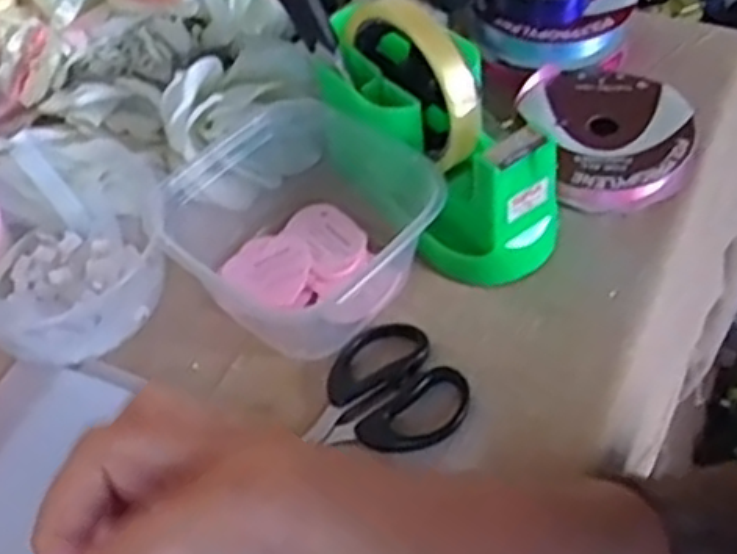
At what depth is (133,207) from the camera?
52.1cm

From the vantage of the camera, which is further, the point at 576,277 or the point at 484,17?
the point at 484,17

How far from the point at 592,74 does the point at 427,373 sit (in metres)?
0.217

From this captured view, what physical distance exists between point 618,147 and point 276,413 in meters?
0.226

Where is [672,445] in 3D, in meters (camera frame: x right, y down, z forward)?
(0.175, 0.096, 0.562)

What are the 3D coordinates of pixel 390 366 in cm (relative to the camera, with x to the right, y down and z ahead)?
(1.0, 4.2, 45.3)

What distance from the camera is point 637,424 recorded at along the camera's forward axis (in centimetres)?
44.4

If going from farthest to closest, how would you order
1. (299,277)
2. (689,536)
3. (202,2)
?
(202,2) → (299,277) → (689,536)

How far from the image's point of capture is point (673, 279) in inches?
19.15

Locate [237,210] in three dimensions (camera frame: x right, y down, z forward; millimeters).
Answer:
(-72, -37, 524)

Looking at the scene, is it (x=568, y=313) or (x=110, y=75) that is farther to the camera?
(x=110, y=75)

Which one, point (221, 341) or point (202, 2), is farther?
point (202, 2)

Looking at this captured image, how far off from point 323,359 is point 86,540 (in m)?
0.219

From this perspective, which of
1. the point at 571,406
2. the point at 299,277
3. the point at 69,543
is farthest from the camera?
the point at 299,277

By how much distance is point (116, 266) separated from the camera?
49.9 cm

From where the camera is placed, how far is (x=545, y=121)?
0.531m

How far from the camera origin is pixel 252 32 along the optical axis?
57.6 cm

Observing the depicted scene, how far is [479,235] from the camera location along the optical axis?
0.475 meters

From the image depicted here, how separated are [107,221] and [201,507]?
1.008 feet

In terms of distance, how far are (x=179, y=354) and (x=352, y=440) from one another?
0.339 ft

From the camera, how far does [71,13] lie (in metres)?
0.511

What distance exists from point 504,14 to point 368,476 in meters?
0.374

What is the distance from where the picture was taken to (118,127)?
1.720 ft
